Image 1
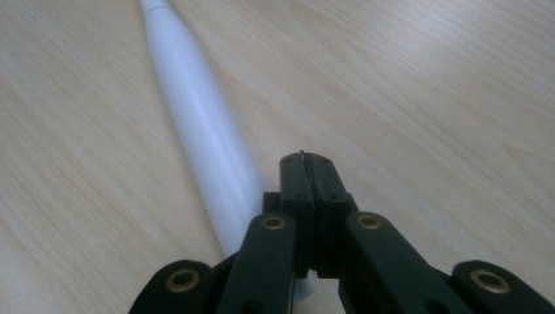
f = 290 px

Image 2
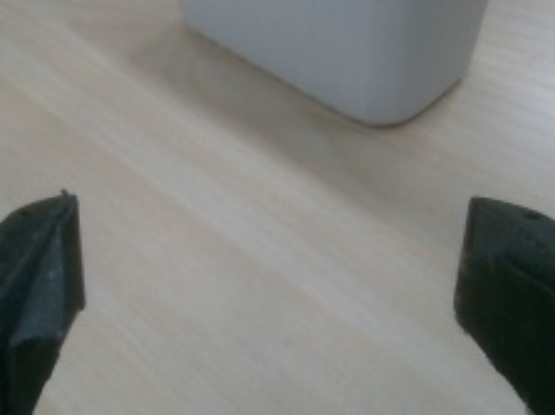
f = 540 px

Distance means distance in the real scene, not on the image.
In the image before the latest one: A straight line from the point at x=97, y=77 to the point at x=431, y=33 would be 193 millimeters long.
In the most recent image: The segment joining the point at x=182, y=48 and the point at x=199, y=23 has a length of 16 millimeters.
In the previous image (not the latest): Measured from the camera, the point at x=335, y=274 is 76 millimeters away.
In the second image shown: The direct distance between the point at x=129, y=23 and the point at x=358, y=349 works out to 214 millimeters.
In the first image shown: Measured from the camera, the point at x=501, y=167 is 140 millimeters away.
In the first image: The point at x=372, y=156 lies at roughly 139 millimeters from the camera.
